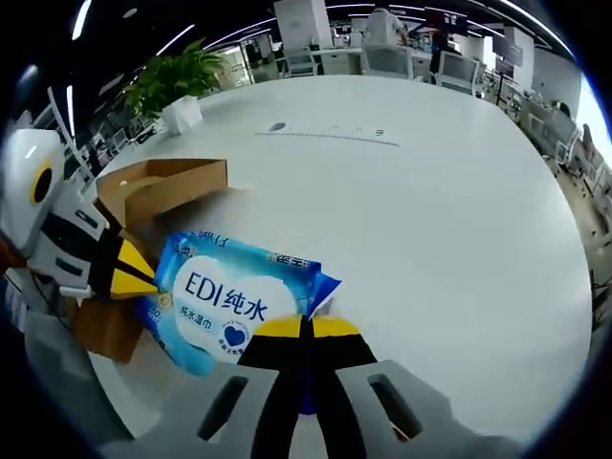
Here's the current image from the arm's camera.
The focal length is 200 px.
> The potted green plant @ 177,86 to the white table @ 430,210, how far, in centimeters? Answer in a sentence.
The potted green plant @ 177,86 and the white table @ 430,210 are 74.3 cm apart.
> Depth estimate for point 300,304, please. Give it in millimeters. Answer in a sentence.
Seen from the camera, point 300,304 lies at a depth of 126 mm.
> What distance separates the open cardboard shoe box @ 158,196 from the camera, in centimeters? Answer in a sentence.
The camera sees the open cardboard shoe box @ 158,196 at a depth of 16.5 cm.
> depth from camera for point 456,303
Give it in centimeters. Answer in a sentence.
Point 456,303 lies at roughly 13.2 cm from the camera.
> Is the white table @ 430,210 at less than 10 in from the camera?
Yes.
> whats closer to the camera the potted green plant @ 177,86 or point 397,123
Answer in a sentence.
Of the potted green plant @ 177,86 and point 397,123, the camera is closer to point 397,123.
